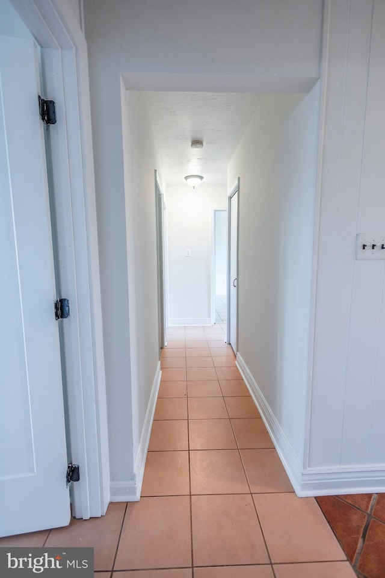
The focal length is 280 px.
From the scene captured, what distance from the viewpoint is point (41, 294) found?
1136mm

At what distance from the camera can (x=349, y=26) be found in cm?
122

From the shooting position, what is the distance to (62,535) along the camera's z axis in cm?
124

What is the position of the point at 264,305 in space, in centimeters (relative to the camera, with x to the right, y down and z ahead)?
(55, 13, 212)

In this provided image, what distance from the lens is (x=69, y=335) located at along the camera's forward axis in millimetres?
1218

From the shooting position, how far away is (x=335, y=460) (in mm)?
1469

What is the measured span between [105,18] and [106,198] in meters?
0.73

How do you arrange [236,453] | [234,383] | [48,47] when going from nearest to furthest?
[48,47]
[236,453]
[234,383]

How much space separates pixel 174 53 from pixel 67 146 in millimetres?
608

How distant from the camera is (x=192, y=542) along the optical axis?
121 cm

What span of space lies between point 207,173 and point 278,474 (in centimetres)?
361

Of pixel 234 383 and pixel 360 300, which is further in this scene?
pixel 234 383

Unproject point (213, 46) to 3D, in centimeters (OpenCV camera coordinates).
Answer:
(9, -104, 120)

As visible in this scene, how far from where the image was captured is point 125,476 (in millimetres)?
1418

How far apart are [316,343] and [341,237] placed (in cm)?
53

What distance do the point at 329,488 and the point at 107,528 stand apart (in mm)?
1126

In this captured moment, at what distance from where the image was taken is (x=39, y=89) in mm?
1065

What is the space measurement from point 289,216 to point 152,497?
1689 millimetres

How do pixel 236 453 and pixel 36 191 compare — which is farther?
pixel 236 453

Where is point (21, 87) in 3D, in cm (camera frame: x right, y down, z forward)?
(-63, -74, 104)

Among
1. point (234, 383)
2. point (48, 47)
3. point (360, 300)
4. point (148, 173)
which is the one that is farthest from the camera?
point (234, 383)

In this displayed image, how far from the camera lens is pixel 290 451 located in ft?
5.24

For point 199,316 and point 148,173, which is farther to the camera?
point 199,316
